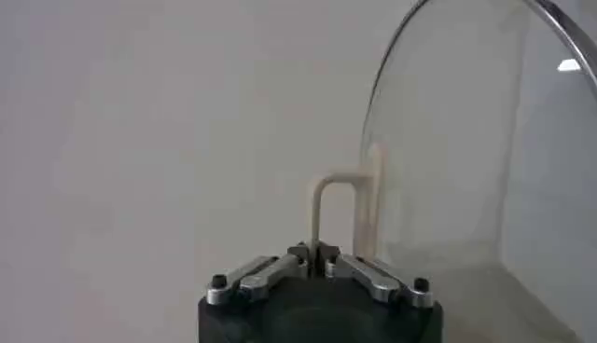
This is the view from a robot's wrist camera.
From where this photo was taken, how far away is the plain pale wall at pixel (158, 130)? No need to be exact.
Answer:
23 inches
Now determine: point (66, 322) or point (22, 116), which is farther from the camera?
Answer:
point (66, 322)
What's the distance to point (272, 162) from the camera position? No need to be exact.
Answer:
23 inches
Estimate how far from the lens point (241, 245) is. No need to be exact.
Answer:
25 inches
